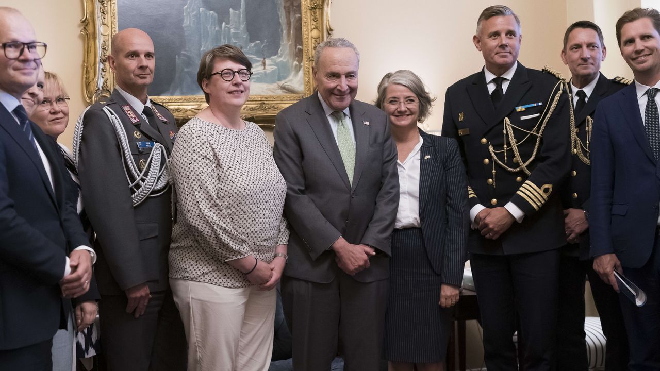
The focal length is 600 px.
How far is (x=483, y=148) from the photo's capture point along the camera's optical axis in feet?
8.78

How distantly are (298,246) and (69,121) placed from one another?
2.65 m

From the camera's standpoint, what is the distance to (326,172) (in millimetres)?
2400

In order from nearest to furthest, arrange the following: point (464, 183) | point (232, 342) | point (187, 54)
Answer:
point (232, 342) < point (464, 183) < point (187, 54)

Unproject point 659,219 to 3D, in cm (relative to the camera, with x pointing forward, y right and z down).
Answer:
(226, 124, 13)

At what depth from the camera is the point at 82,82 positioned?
169 inches

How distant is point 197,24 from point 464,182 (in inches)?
102

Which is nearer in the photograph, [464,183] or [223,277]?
[223,277]

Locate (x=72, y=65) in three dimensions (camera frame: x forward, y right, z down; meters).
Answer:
(4.28, -1.83, -0.85)

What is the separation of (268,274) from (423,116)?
3.37 ft

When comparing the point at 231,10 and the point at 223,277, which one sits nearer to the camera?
the point at 223,277

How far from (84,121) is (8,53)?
0.67 m

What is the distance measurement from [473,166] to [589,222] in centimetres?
54

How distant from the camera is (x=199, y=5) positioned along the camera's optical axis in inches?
171

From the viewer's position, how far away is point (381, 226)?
94.8 inches

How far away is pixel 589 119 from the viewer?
2.74m

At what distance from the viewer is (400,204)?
2.57 m

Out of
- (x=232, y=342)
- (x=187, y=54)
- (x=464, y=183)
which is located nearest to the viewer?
(x=232, y=342)

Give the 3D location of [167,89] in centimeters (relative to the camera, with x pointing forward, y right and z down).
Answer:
(433, -117, -69)

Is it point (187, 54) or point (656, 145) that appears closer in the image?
point (656, 145)

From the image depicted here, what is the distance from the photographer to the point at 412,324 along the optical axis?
8.34 feet

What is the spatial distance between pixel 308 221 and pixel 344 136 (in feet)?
1.35

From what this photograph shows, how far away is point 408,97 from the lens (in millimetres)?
2611
